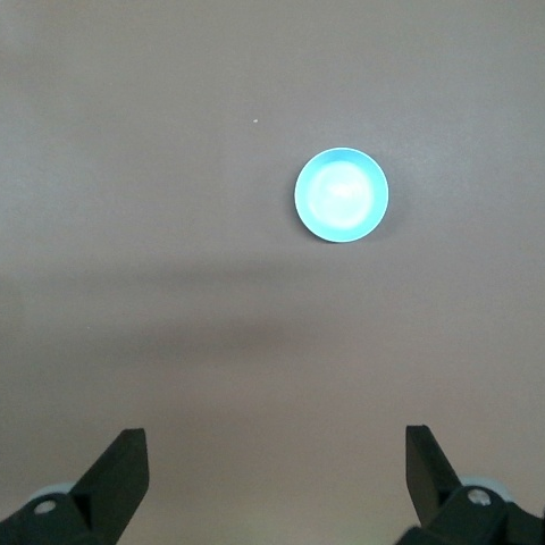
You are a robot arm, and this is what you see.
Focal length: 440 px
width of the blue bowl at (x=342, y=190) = 12.2 centimetres
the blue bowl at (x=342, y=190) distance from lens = 59.4 centimetres
